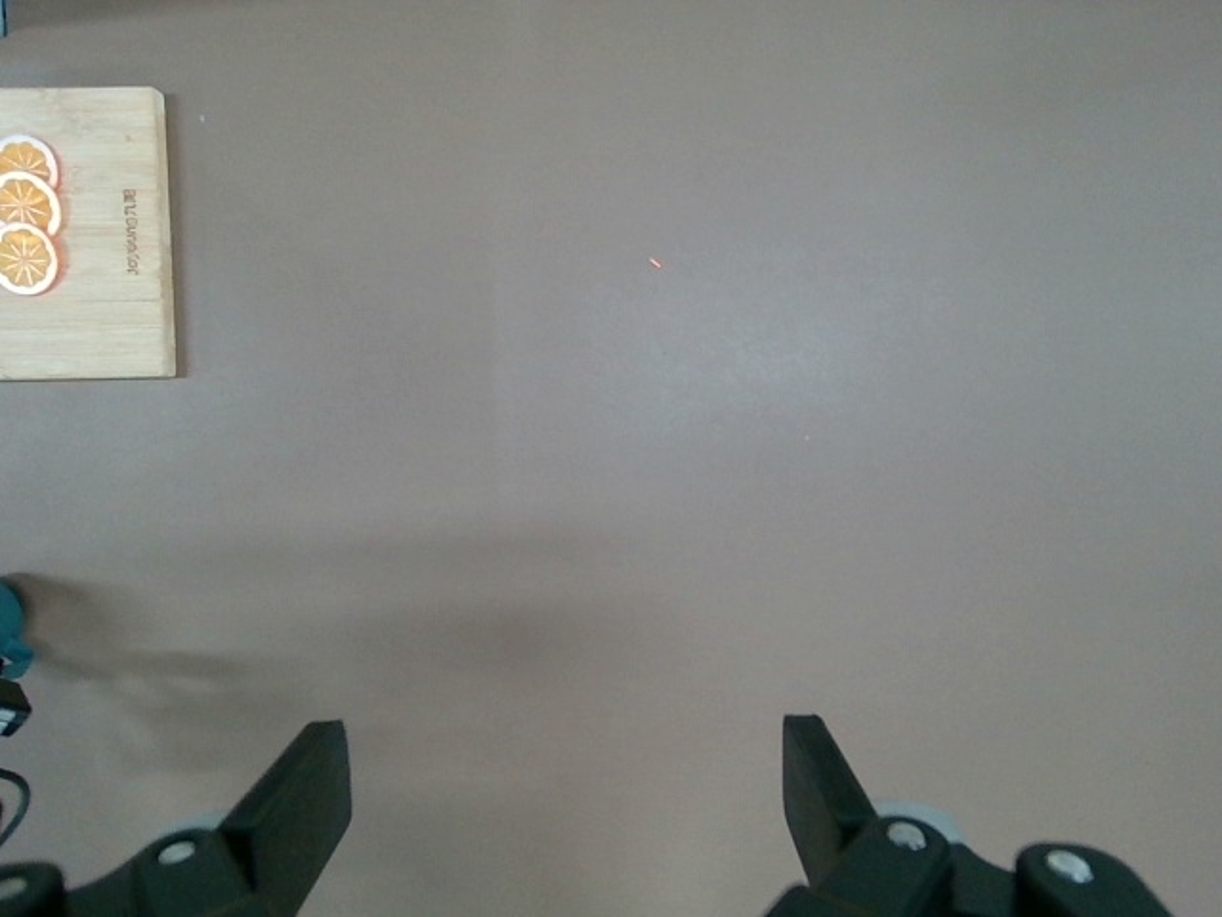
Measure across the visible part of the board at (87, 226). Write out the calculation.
Physical size ≈ 23.6 cm
Endpoints: (87, 88), (87, 377)
Size in pixels = 377 − 88 = 289 px
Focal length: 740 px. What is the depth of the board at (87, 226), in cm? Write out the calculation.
Distance from the camera = focal length × physical size / size in pixels = 740 × 23.6 / 289 = 60.4 cm
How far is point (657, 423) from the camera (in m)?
0.629
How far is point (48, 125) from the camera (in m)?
0.601
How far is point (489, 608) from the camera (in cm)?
64.1
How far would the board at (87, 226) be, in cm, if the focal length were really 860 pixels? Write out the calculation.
Distance from the camera = focal length × physical size / size in pixels = 860 × 23.6 / 289 = 70.2 cm
